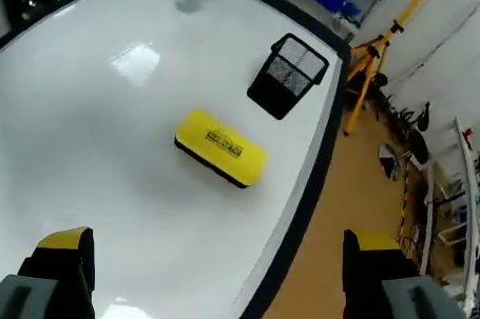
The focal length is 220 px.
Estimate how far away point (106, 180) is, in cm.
22.9
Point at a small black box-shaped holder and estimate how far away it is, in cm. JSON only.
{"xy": [293, 67], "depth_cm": 26.5}
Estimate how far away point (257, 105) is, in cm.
34.3
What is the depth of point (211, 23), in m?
0.42
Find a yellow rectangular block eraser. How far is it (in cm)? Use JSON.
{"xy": [205, 137], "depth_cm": 26.0}
